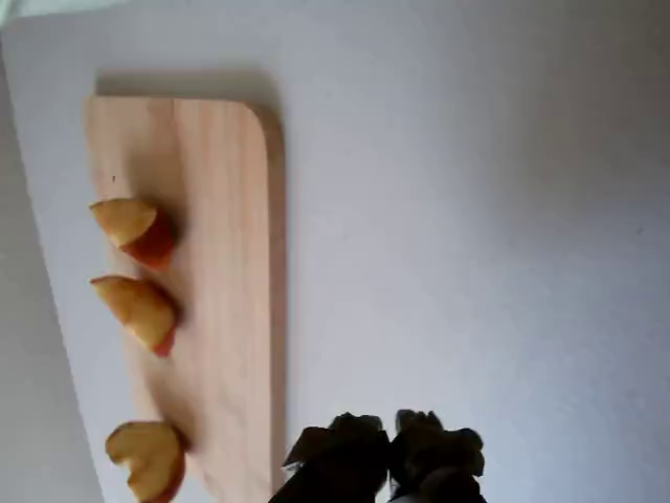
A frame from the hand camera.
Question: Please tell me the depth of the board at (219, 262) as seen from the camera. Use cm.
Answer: 17.0 centimetres.

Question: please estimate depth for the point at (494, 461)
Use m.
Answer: 0.124 metres.

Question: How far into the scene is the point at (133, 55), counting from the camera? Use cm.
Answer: 17.9 centimetres.

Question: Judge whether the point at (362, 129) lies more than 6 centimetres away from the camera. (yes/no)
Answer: Yes.

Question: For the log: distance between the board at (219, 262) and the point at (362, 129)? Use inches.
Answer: 3.5 inches.

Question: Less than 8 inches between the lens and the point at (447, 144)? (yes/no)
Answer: Yes.

